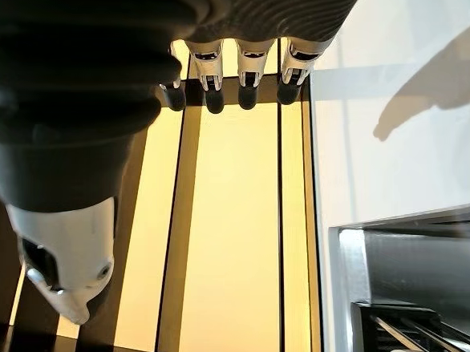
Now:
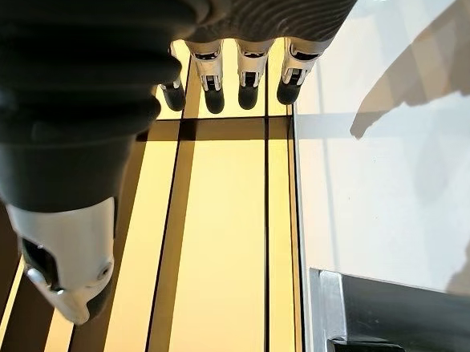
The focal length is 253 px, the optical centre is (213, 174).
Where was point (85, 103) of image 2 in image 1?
on the gripper
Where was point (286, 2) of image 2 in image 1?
on the gripper
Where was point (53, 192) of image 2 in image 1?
on the gripper
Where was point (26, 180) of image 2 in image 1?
on the gripper
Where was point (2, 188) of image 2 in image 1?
on the gripper
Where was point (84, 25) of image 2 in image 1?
on the gripper
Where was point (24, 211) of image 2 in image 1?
on the gripper
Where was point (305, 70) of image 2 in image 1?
on the gripper
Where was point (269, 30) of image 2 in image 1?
on the gripper
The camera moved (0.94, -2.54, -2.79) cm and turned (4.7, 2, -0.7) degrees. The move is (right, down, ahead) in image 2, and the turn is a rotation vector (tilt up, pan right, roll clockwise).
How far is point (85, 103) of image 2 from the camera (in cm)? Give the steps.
In image 1: it moves with the camera, so can't triangulate
Estimated depth ~ 4.5 cm
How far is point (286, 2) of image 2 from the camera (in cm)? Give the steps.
In image 1: it moves with the camera, so can't triangulate
Estimated depth ~ 7.2 cm
